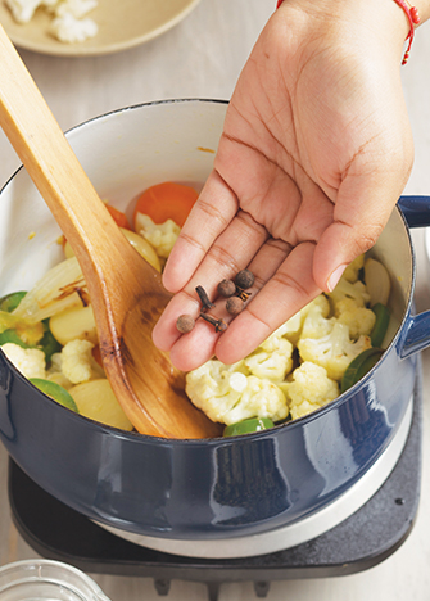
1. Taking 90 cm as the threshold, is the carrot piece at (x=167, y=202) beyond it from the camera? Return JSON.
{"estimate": false}
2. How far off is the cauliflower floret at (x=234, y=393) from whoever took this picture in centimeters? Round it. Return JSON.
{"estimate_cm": 44}
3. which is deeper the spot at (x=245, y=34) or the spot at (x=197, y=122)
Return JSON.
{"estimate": "spot at (x=245, y=34)"}
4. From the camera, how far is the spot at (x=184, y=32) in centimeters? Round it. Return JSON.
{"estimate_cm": 67}
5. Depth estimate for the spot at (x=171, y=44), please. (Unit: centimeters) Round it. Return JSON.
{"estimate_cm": 66}
